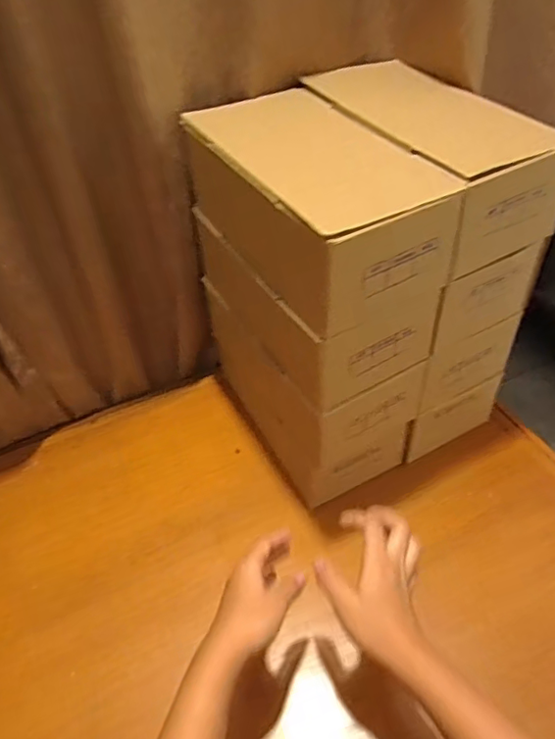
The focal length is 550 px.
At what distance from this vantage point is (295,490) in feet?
2.349

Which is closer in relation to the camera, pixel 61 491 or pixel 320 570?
pixel 320 570

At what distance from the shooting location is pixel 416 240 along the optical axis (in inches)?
17.91

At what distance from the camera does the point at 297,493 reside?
71.0 centimetres

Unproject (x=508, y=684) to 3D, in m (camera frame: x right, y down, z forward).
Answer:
(0.229, 0.313, 0.550)

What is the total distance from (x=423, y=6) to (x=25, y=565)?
0.753 m

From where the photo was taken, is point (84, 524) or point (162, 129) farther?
point (84, 524)

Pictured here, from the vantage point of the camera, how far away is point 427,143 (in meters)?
0.494

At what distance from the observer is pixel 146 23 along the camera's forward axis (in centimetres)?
48.9

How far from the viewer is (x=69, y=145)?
527 mm

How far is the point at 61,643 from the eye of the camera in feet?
1.957

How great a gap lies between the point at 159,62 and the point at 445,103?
11.03 inches

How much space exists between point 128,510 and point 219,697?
1.122 ft

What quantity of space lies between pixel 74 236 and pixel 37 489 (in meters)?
0.331

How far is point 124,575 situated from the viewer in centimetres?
64.2

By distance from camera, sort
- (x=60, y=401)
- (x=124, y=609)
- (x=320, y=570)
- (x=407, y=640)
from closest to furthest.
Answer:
(x=407, y=640), (x=320, y=570), (x=124, y=609), (x=60, y=401)

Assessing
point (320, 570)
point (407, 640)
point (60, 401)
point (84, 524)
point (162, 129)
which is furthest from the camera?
point (60, 401)

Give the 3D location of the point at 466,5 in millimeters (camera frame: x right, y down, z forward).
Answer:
(179, -344, 524)

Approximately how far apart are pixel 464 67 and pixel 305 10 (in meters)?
0.173

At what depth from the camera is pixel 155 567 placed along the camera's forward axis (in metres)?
0.649

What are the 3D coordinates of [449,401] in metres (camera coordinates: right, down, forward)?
(0.206, 0.038, 0.665)

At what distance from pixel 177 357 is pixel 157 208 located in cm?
26.2

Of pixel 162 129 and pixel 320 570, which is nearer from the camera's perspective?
pixel 320 570
